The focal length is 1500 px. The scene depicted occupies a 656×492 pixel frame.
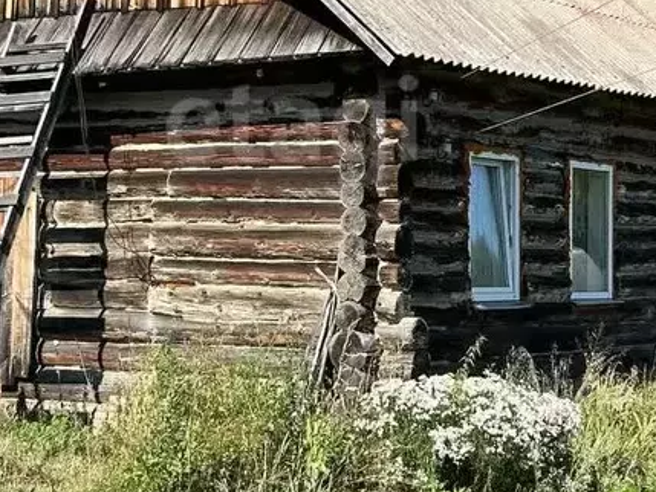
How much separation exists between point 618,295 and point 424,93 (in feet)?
14.8

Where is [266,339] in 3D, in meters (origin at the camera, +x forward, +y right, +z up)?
(13.51, -0.55, -0.83)

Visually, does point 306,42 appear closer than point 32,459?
No

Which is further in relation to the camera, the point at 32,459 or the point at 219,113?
the point at 219,113

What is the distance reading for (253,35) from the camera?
1317 cm

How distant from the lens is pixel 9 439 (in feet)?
35.2

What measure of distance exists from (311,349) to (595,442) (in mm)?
2406

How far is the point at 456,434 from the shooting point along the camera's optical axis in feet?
35.2

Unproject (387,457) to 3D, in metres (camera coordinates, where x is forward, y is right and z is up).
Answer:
(10.75, 0.42, -1.49)

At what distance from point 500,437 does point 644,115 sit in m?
7.36

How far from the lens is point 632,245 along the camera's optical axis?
55.3ft

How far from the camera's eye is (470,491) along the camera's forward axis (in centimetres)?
1081

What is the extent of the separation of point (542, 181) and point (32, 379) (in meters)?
5.39

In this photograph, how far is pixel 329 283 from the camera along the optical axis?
43.1 ft

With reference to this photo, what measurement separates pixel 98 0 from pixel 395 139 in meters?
3.58

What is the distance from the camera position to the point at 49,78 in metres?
14.0

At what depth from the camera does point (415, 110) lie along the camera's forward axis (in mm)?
13000

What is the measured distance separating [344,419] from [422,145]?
3.07 meters

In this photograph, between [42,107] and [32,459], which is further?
[42,107]

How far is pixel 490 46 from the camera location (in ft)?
44.5

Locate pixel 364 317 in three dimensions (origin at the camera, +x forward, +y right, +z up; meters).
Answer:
(12.69, 0.31, -0.59)
